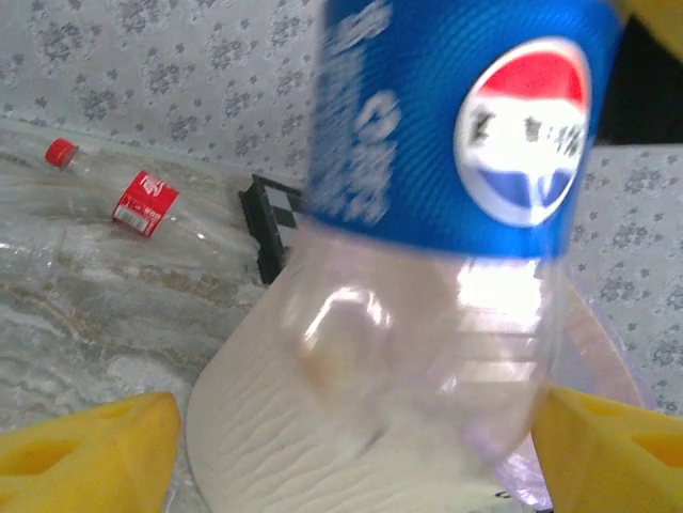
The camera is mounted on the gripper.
From the camera, the spot at (591, 230) is more distant than the spot at (148, 221) by 21.9 cm.
The camera sees the red-labelled bottle at (145, 202) at a depth of 44.8 cm.
The spot at (239, 321) and the red-labelled bottle at (145, 202) are 17.0 cm apart.
The distance between the lens and the spot at (622, 259) is 64.3 cm.
Straight-line distance, the spot at (19, 327) to the spot at (591, 230): 75.2 cm.
